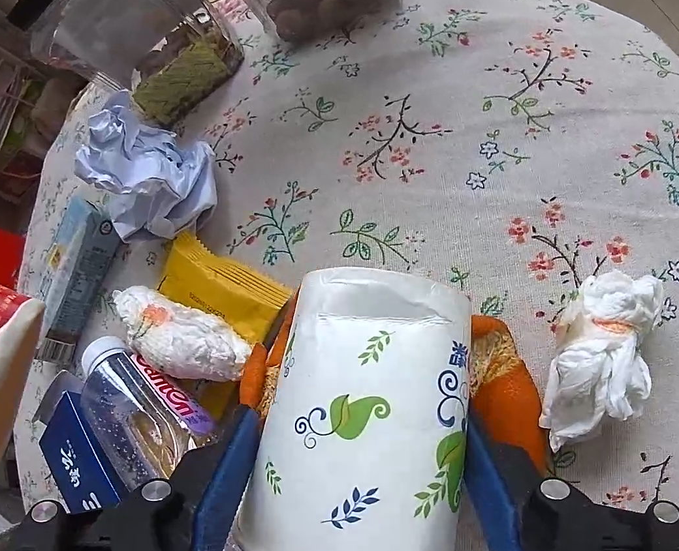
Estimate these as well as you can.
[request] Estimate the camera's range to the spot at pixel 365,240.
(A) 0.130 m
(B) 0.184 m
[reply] (B) 0.184 m
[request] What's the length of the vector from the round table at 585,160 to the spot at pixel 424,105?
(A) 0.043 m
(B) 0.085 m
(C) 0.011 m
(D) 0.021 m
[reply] (B) 0.085 m
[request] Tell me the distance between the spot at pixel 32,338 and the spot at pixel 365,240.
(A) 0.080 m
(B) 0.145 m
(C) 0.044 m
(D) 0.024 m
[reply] (B) 0.145 m
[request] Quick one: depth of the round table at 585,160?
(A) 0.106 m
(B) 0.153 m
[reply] (B) 0.153 m
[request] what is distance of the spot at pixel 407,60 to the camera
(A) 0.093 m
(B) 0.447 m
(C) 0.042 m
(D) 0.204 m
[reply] (D) 0.204 m
